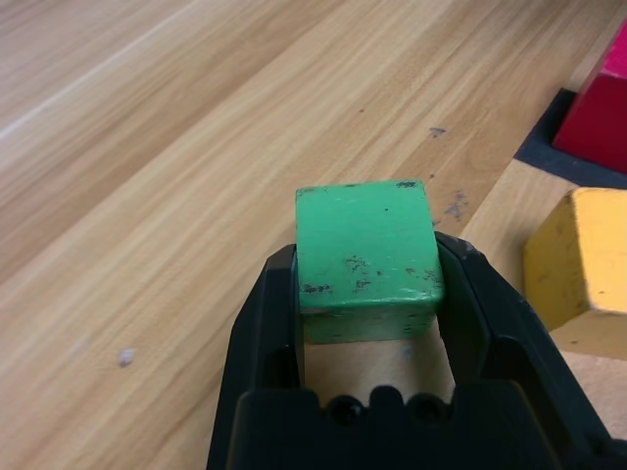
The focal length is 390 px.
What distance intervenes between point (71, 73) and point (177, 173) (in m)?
0.104

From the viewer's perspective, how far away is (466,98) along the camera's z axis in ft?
0.644

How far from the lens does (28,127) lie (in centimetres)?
19.5

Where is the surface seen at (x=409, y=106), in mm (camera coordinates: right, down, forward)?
(49, -67, 196)

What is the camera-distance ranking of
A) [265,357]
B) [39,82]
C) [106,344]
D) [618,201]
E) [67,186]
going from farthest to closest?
[39,82] → [67,186] → [106,344] → [618,201] → [265,357]

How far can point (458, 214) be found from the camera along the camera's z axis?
0.529ft

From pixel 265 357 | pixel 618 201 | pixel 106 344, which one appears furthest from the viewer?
pixel 106 344

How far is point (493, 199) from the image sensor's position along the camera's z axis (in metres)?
0.164

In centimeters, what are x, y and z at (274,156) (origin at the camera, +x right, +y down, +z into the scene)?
(-1.8, -3.8, 18.2)

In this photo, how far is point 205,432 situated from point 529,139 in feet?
0.590

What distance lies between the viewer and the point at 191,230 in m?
0.162

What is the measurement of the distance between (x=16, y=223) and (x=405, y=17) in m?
0.233

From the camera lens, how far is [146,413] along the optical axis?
0.125 m

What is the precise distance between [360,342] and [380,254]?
40mm

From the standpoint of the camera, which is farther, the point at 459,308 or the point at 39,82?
the point at 39,82

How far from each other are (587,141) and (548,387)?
0.440ft

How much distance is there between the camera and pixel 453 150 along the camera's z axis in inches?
7.05

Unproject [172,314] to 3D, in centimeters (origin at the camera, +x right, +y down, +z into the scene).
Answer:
(-5.2, 2.9, 14.2)

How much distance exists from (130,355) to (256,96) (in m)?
0.139

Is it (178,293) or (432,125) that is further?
(432,125)

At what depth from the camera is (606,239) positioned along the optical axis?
105 mm

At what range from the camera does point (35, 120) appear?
7.77 inches

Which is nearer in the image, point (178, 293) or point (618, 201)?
point (618, 201)
